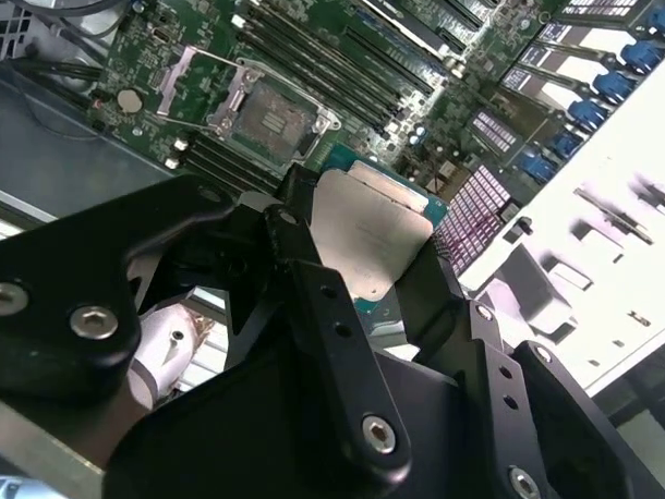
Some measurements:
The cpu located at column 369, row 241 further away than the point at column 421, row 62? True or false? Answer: False.
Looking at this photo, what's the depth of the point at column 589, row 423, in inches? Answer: ~3.7 in.
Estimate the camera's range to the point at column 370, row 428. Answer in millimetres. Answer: ~64 mm.
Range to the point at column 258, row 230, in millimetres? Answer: ~113 mm.
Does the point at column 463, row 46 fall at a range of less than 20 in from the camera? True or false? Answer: True.
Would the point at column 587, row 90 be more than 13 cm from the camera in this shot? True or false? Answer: True.
